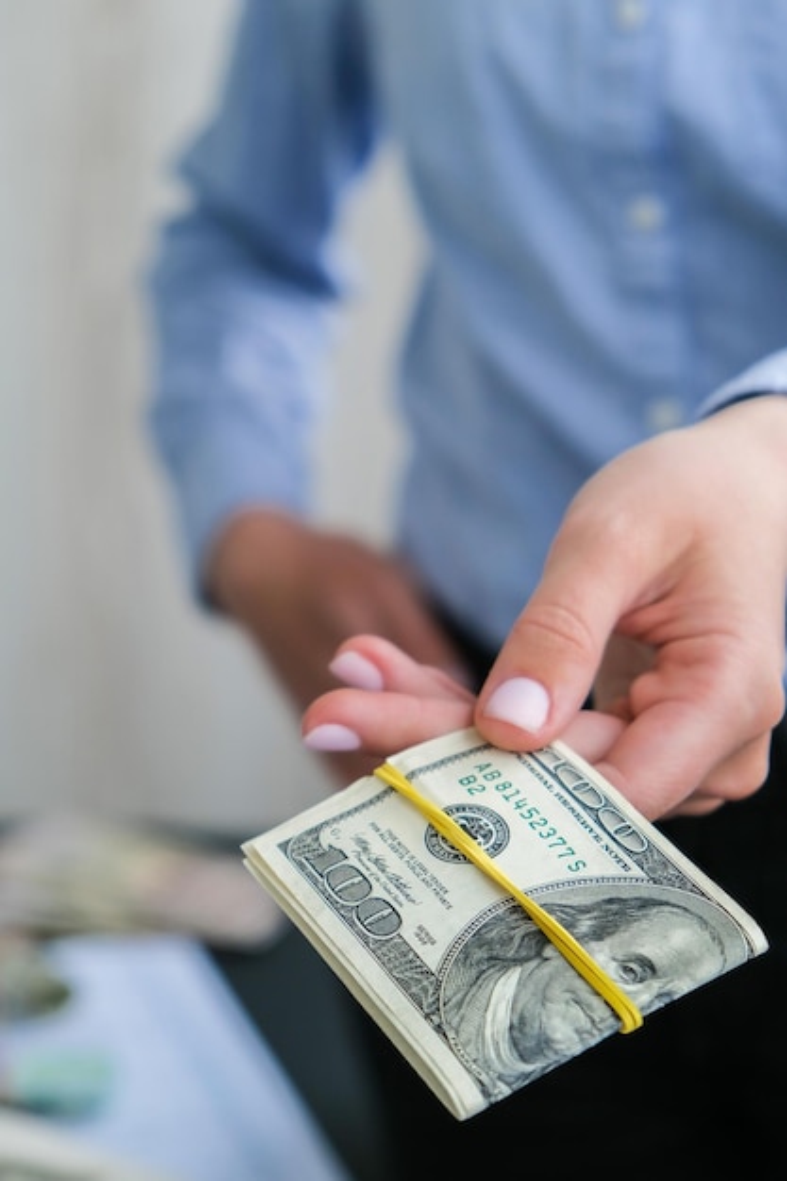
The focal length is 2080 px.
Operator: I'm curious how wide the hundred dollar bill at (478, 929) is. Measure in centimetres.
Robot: 7.1 centimetres
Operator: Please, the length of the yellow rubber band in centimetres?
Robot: 6.9 centimetres
